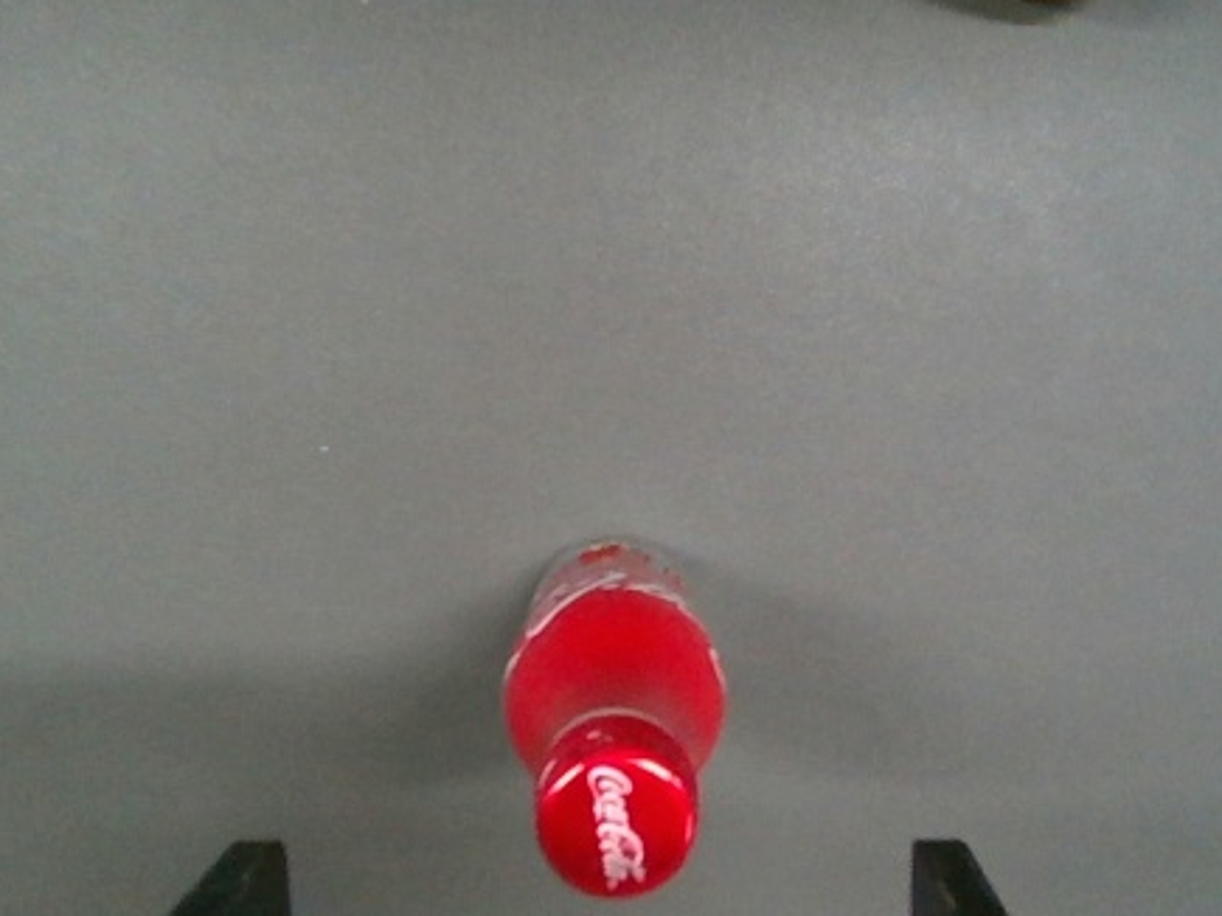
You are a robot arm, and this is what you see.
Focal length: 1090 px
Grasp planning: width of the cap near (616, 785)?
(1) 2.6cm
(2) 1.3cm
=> 1
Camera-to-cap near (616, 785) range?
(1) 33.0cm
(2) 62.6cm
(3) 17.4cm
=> 3
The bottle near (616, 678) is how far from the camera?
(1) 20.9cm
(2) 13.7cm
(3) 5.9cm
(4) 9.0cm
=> 1
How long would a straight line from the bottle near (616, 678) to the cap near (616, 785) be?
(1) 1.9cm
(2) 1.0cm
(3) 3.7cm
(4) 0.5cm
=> 3
